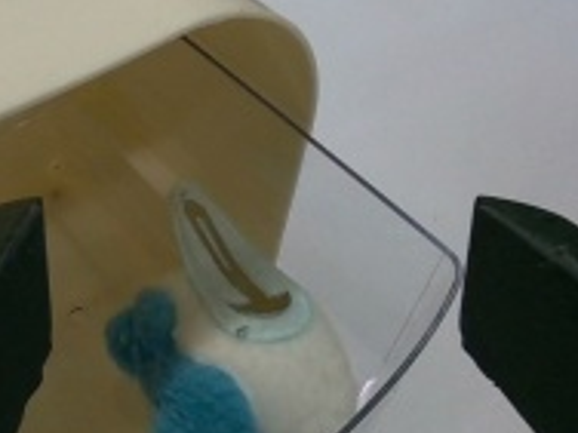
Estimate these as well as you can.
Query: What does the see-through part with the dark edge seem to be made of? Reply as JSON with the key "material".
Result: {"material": "clear plastic"}
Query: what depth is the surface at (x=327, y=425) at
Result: 158mm
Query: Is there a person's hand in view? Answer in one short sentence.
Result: No, there is no hand in view.
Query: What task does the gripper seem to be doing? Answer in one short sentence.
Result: It seems to be reaching to pick up or having just put down a small fuzzy item in a container.
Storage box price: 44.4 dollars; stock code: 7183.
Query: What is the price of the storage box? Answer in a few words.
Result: 44.4 dollars
